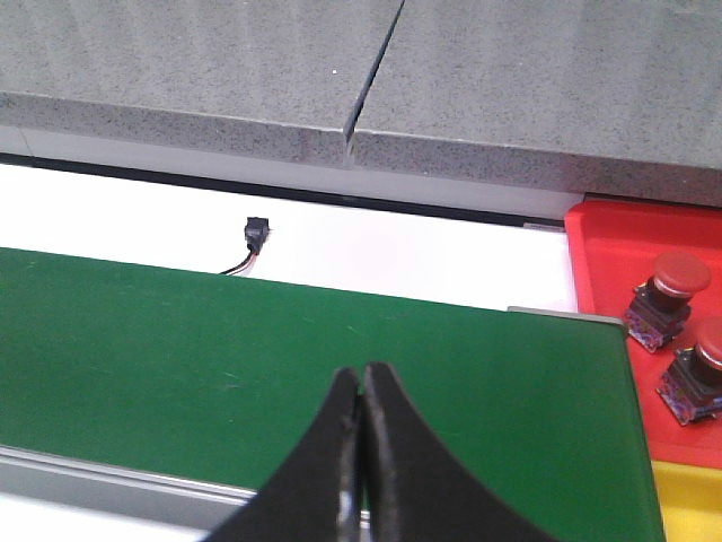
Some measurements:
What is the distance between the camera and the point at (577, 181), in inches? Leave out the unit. 19.3
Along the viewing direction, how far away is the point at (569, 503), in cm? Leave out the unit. 29.1
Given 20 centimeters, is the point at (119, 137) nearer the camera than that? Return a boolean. False
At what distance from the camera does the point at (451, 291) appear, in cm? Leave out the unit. 48.8
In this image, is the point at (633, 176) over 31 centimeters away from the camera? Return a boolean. True
